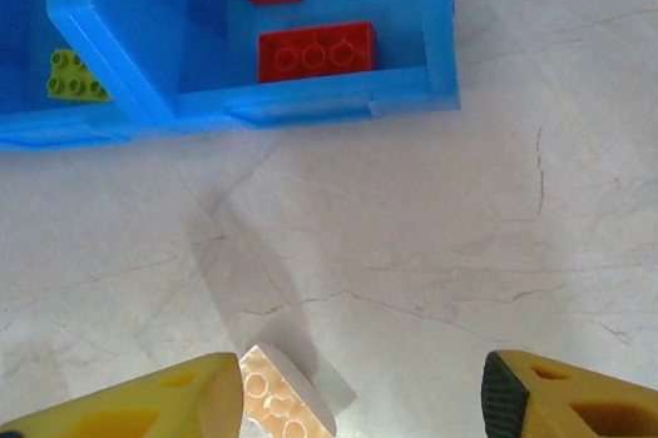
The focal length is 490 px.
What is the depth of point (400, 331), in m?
0.27
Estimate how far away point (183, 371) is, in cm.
8.2
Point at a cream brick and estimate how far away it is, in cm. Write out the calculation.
Location: (286, 407)
Edges: (257, 422), (310, 383)
Span in the image = sqrt((310 - 257)^2 + (422 - 383)^2) = 66 px
Actual span: about 3.5 cm
Distance from the camera = focal length * actual span / span in the image = 490 * 3.5 / 66 = 26.0 cm
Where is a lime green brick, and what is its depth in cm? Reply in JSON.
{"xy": [73, 75], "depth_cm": 30.6}
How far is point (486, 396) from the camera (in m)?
0.09
